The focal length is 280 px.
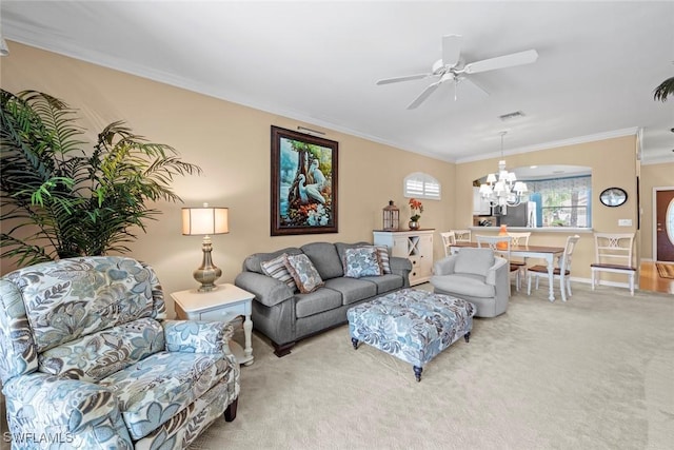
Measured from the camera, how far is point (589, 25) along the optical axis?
2.12 meters

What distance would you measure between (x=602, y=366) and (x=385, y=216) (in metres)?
3.23

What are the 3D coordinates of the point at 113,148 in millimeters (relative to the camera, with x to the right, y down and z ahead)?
(-1876, -644, 2309)

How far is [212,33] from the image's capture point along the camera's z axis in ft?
7.18

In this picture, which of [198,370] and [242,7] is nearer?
[198,370]

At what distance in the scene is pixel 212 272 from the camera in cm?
259

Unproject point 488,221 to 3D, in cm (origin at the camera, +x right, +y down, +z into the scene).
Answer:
(403, -8, 735)

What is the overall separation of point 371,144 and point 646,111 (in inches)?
151

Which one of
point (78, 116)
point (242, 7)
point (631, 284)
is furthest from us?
point (631, 284)

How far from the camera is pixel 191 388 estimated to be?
144 centimetres

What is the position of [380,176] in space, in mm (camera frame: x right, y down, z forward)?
(801, -888, 5047)

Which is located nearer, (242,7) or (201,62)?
(242,7)

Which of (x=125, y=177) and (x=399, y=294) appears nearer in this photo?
(x=125, y=177)

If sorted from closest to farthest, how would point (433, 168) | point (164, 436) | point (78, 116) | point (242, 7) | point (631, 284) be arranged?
point (164, 436) < point (242, 7) < point (78, 116) < point (631, 284) < point (433, 168)

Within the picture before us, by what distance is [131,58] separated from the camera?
98.8 inches

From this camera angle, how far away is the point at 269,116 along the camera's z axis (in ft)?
11.6

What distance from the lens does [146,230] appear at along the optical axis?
2652 millimetres

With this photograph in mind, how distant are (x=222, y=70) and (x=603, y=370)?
4364mm

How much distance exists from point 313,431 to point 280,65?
9.81 ft

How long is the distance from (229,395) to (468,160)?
675 centimetres

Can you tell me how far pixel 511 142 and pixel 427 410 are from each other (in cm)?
536

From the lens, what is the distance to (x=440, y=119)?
412 cm

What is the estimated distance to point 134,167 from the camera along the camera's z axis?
2227 millimetres
